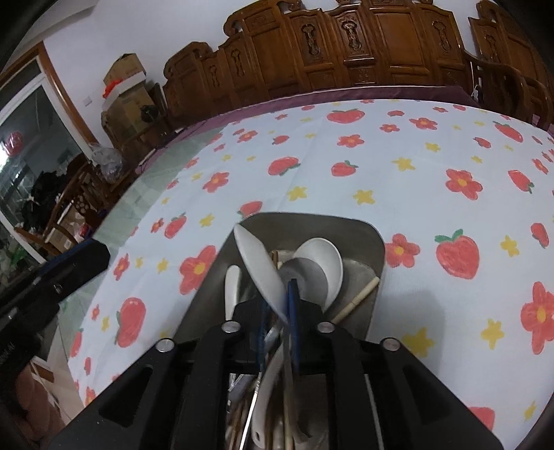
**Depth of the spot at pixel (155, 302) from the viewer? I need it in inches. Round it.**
9 in.

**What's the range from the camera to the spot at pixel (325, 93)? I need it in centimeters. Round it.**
84 cm.

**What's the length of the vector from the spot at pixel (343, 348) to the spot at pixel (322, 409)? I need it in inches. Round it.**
4 in.

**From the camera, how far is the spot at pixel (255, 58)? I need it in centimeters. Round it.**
95 cm.

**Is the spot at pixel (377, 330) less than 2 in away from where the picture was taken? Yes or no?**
No.

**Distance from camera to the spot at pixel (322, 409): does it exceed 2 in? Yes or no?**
Yes.

